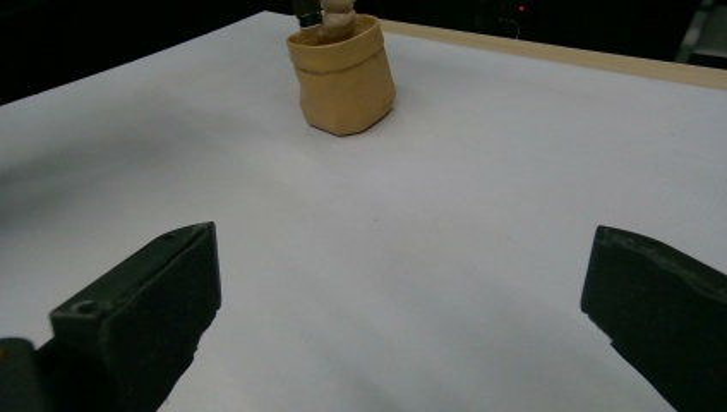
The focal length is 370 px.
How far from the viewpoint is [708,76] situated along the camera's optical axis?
312 millimetres

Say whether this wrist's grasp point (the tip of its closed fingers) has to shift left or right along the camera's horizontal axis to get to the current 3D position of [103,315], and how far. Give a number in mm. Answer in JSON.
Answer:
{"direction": "left", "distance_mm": 47}

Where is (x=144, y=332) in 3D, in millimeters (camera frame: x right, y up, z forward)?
(-37, -21, 62)

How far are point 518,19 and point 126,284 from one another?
1.756 m

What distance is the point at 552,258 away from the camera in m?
0.198

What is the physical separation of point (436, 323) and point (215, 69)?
451mm

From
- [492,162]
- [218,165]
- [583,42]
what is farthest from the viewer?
[583,42]

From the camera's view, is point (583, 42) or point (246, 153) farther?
point (583, 42)

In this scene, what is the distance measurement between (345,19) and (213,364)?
0.890 feet

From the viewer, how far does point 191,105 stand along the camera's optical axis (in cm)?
41.6

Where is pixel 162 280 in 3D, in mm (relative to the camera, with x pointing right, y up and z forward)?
(-36, -13, 67)

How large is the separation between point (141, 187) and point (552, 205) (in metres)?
0.309

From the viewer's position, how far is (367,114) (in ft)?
1.023

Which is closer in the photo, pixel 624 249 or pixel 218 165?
pixel 624 249

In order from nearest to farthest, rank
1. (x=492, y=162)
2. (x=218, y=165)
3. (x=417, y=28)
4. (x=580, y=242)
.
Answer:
1. (x=580, y=242)
2. (x=492, y=162)
3. (x=218, y=165)
4. (x=417, y=28)

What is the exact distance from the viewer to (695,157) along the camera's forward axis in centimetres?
23.8

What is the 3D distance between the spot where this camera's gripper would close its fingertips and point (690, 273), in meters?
0.068

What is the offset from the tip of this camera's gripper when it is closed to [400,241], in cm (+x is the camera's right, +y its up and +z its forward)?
(1.3, -1.5, 11.0)

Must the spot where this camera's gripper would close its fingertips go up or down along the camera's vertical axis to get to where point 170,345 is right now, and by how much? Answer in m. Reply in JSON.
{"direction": "down", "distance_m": 0.019}

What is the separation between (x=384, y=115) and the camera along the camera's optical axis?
0.335 meters

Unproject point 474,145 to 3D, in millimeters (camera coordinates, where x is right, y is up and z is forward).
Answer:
(84, 46, 283)

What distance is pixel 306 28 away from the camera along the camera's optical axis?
12.03 inches

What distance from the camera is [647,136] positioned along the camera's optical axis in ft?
0.858

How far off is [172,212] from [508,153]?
252mm

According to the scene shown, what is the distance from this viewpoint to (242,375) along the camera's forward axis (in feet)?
0.577

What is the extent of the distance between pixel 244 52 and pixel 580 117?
17.28 inches

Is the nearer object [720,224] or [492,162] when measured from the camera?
[720,224]
